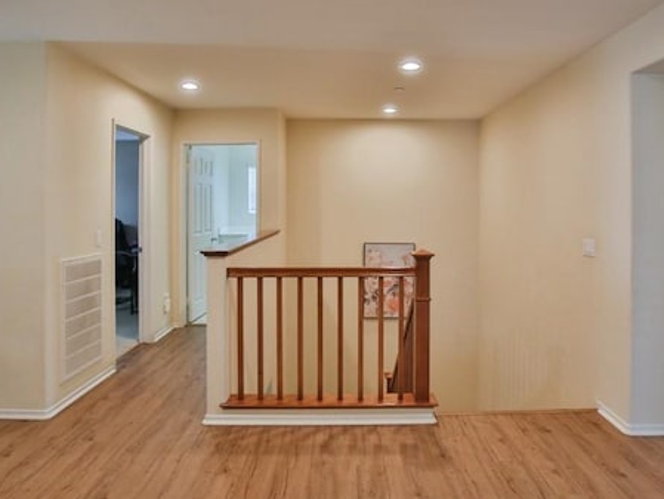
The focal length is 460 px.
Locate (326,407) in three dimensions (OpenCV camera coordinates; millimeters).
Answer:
(-37, 979, 2895)

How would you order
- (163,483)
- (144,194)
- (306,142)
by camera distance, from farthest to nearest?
(306,142) → (144,194) → (163,483)

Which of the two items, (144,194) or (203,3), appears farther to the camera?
(144,194)

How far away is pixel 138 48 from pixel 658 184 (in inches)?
134

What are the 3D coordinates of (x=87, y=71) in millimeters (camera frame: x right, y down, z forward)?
(-1804, -1314, 3407)

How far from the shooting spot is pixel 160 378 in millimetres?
3758

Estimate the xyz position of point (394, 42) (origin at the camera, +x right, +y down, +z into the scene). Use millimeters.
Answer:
(404, -1349, 2985)

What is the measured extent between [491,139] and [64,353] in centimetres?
464

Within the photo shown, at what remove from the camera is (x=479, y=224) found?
5.79m

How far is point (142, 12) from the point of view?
256 cm

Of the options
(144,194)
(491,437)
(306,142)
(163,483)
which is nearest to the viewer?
(163,483)

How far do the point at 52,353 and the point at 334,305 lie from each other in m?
3.36

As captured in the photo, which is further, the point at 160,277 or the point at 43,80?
the point at 160,277

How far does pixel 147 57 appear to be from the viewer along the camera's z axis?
3.30 metres

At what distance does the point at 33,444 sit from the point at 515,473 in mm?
2657

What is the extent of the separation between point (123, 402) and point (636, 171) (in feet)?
12.0

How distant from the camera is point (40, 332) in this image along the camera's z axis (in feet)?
9.92

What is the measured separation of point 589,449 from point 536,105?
2.81 m

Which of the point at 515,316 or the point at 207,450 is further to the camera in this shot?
the point at 515,316

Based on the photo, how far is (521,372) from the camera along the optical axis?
445cm

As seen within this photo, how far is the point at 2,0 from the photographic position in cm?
241

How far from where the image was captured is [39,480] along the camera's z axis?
2.33 metres

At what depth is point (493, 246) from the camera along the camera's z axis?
5.34 meters
